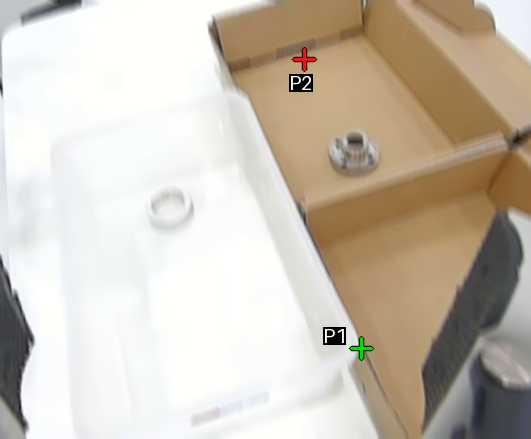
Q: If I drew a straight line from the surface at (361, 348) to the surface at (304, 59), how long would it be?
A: About 0.421 meters
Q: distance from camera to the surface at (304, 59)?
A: About 0.660 meters
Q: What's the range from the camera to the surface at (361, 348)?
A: About 0.387 meters
